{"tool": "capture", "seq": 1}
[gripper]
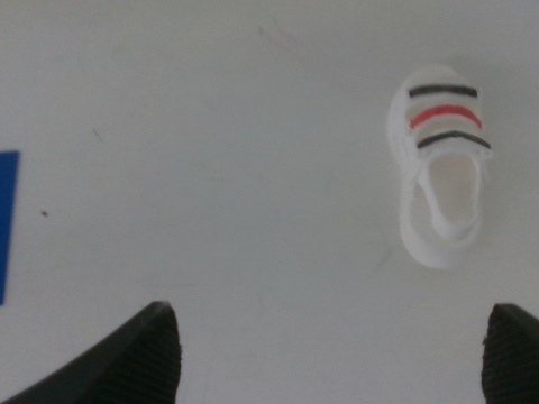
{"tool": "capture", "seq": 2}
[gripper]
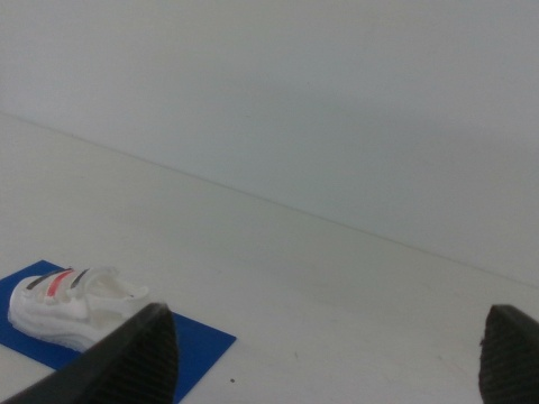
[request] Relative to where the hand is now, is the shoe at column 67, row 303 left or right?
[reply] left
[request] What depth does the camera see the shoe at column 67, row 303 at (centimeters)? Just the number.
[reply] 35.5
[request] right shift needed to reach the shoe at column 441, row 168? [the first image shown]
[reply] Yes
